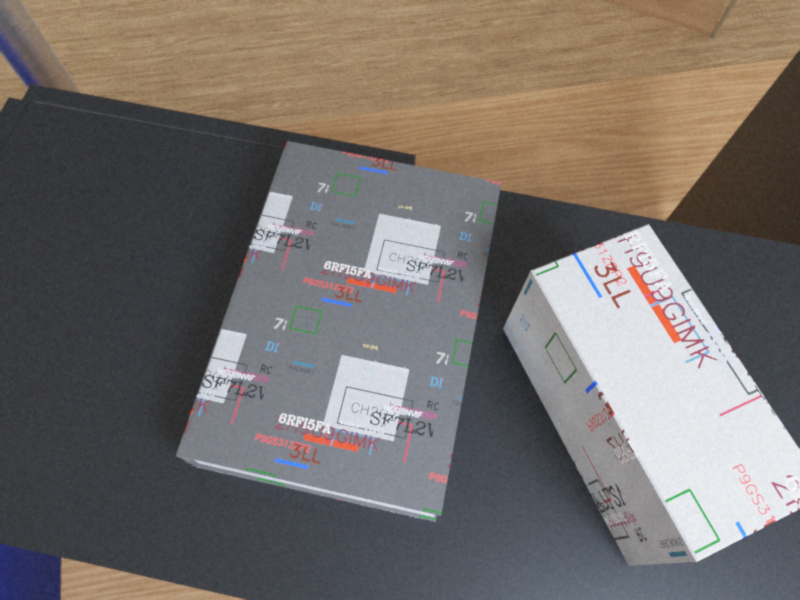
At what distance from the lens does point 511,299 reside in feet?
1.199

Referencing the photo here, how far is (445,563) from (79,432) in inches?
7.73

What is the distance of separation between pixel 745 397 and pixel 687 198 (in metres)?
0.547

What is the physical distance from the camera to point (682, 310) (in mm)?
284

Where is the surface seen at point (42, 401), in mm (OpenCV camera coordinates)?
(-187, 53, 336)

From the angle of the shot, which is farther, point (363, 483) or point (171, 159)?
point (171, 159)

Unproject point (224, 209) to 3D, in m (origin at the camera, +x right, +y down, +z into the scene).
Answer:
(-0.105, -0.054, 0.384)

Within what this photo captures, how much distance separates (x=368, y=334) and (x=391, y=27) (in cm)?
173.0

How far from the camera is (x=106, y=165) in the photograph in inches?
15.55

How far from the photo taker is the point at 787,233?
460mm

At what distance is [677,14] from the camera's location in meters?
1.882

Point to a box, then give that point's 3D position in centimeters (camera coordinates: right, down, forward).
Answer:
[652,402], at (10.5, 4.2, 26.7)

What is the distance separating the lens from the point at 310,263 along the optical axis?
336 mm

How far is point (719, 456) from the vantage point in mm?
258

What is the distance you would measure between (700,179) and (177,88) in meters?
1.456

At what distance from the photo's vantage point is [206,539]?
0.311 meters

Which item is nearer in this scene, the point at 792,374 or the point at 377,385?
the point at 377,385

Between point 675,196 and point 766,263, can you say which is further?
point 675,196
